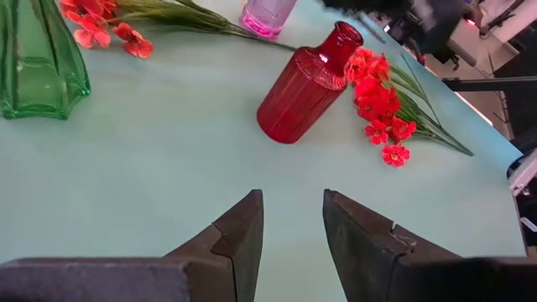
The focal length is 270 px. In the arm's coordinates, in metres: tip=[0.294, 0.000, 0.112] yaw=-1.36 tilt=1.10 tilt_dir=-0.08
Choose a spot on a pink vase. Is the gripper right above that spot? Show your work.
Pink vase: pixel (265, 13)
Spot straight below the gripper: (204, 271)
Error right in the image ≈ 0.021 m
Error up in the image ≈ 0.334 m
Image right, in the arm's axes = (cos(yaw), sin(yaw)) = (cos(-1.36), sin(-1.36)) = (0.209, -0.978)
Image up, in the arm's axes = (-sin(yaw), cos(yaw)) = (0.978, 0.209)
Move = error right × image right + error up × image up = 0.021 × (0.209, -0.978) + 0.334 × (0.978, 0.209) = (0.331, 0.049) m
New position = tip + move = (0.294, 0.000) + (0.331, 0.049) = (0.625, 0.049) m
Distance to move = √(0.331² + 0.049²) = 0.335 m
Lined up (within 0.02 m)? 0.335 ≥ 0.02, so no
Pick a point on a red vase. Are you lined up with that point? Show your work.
Red vase: pixel (310, 84)
Spot straight below the gripper: (204, 271)
Error right in the image ≈ 0.047 m
Error up in the image ≈ 0.144 m
Image right, in the arm's axes = (cos(yaw), sin(yaw)) = (cos(-1.36), sin(-1.36)) = (0.209, -0.978)
Image up, in the arm's axes = (-sin(yaw), cos(yaw)) = (0.978, 0.209)
Move = error right × image right + error up × image up = 0.047 × (0.209, -0.978) + 0.144 × (0.978, 0.209) = (0.151, -0.016) m
New position = tip + move = (0.294, 0.000) + (0.151, -0.016) = (0.445, -0.016) m
Distance to move = √(0.151² + (-0.016)²) = 0.152 m
Lined up (within 0.02 m)? 0.152 ≥ 0.02, so no
